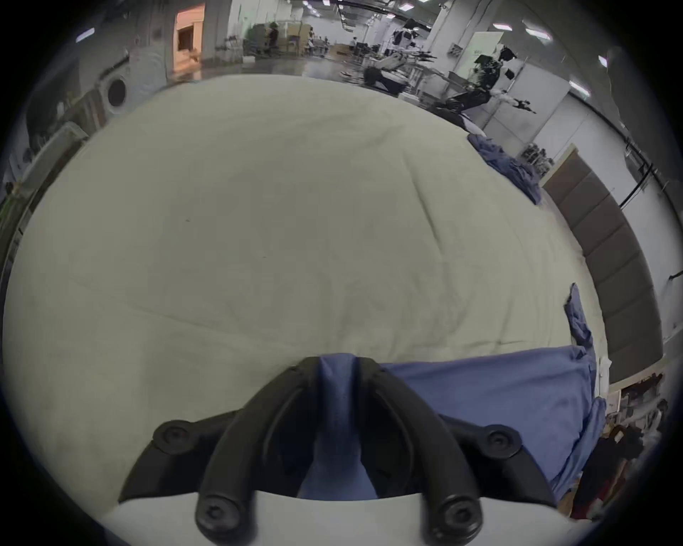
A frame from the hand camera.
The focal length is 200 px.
<question>the depth at point [268, 142]? (Unit: centimetres)</question>
<answer>18.9 cm.</answer>
<question>the depth at point [291, 361]? (Unit: centimetres)</question>
<answer>10.0 cm.</answer>
<question>the depth at point [330, 370]? (Unit: centimetres)</question>
<answer>9.7 cm.</answer>
<question>the depth at point [499, 305]? (Unit: centimetres)</question>
<answer>15.5 cm.</answer>
<question>the depth at point [314, 262]? (Unit: centimetres)</question>
<answer>13.2 cm.</answer>
<question>the depth at point [274, 263]? (Unit: centimetres)</question>
<answer>12.5 cm.</answer>
<question>Measure the straight-line distance from point [291, 361] to point [499, 305]. (Unit: centimetres)</question>
<answer>18.8 cm.</answer>
